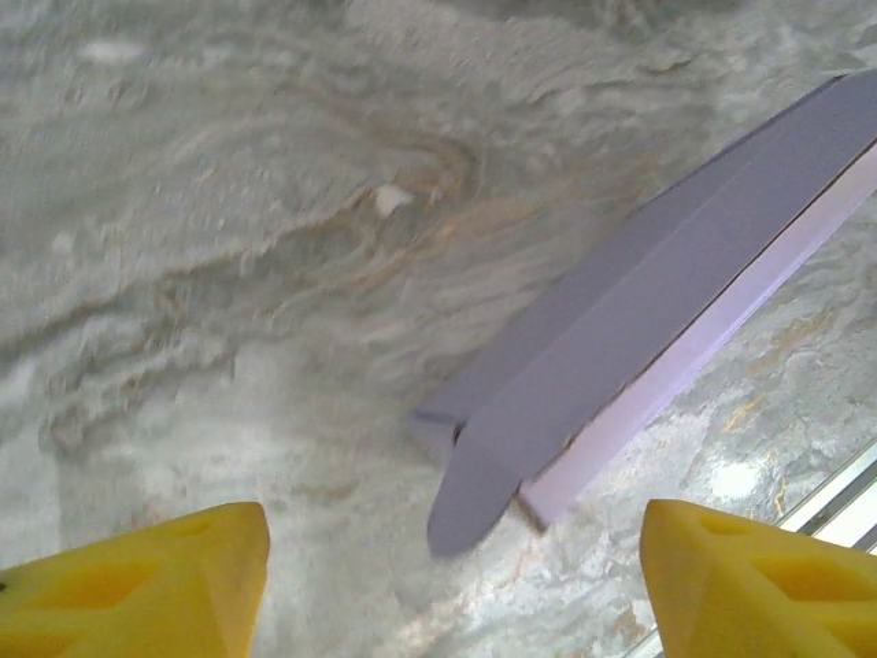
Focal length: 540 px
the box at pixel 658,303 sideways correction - Right 67 mm.
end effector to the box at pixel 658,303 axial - 94 mm.
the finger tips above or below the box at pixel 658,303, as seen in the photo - Below.
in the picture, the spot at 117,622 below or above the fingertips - Below.
